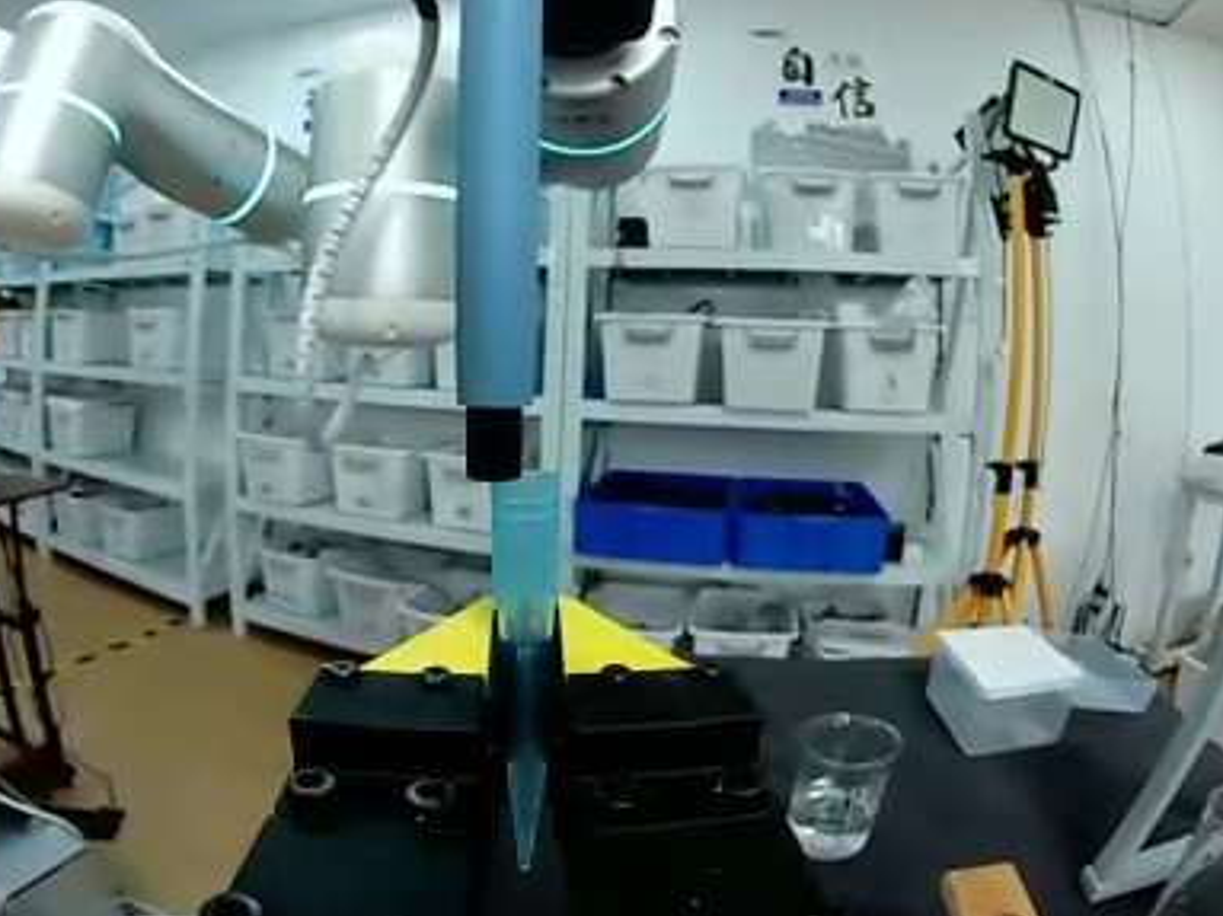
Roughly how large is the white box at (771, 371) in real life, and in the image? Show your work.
Real size ≈ 22.9 cm
Opposite edges: (771, 320), (771, 410)
Size in the image = 410 − 320 = 90 px
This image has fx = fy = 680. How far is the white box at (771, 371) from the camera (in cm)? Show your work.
Distance = focal length × real size ÷ size in the image = 680 × 22.9 ÷ 90 = 173.0 cm
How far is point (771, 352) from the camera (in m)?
1.62
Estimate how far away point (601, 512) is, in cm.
178.5
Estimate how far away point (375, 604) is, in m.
1.99
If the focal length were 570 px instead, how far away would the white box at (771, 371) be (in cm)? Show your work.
Distance = focal length × real size ÷ size in the image = 570 × 22.9 ÷ 90 = 145.0 cm
